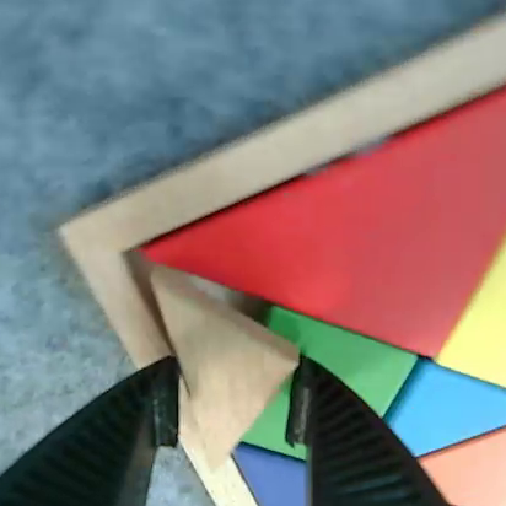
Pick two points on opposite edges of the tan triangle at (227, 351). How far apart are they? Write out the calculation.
Real size ≈ 2.2 cm
Opposite edges: (182, 366), (278, 336)
Apparent size = sqrt((278 - 182)^2 + (366 - 336)^2) = 101 px
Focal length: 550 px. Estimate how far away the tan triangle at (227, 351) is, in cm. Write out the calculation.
Distance from the camera = focal length * real size / apparent size = 550 * 2.2 / 101 = 12.0 cm
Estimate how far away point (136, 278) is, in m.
0.117
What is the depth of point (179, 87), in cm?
10.9
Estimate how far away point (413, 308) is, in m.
0.117
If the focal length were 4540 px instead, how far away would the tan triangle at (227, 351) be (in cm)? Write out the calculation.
Distance from the camera = focal length * real size / apparent size = 4540 * 2.2 / 101 = 98.9 cm
